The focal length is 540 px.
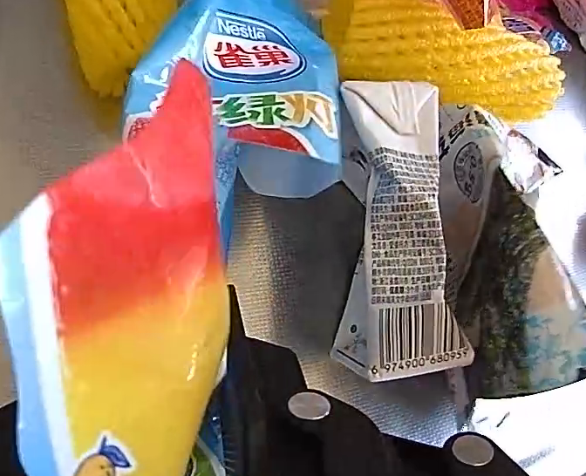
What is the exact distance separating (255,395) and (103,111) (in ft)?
0.41

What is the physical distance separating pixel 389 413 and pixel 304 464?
0.11m

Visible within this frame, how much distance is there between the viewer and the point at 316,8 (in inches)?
7.46

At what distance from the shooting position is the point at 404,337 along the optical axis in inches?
4.78

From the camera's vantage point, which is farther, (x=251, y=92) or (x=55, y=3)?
(x=55, y=3)

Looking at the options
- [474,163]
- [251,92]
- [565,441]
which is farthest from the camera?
[565,441]

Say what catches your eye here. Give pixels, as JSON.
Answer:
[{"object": "ice-pop wrapper", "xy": [126, 333]}]

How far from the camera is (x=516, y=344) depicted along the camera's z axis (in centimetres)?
13.2

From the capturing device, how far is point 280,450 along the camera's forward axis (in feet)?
0.26

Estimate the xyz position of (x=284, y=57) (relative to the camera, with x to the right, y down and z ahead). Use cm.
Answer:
(-0.1, -4.1, 11.9)

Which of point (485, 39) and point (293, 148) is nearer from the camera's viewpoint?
point (293, 148)

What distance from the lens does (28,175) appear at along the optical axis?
160 mm

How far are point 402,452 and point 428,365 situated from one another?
4.3 centimetres

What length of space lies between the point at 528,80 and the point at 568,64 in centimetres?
10.7

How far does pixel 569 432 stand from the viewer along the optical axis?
206 mm

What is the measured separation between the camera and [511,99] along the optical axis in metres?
0.18

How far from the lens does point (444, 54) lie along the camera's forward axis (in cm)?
17.1

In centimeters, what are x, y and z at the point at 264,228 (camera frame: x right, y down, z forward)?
(-1.0, -0.3, 18.2)
